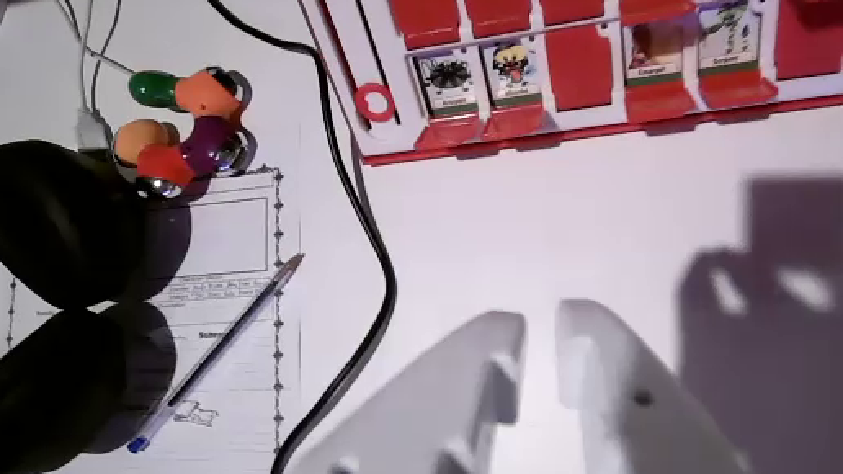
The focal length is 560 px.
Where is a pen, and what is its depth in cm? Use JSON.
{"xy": [285, 273], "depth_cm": 30.4}
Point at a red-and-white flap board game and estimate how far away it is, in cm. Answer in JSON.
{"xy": [487, 17], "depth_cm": 24.3}
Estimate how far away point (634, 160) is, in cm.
27.2
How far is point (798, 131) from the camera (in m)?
0.256
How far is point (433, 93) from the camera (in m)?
0.268
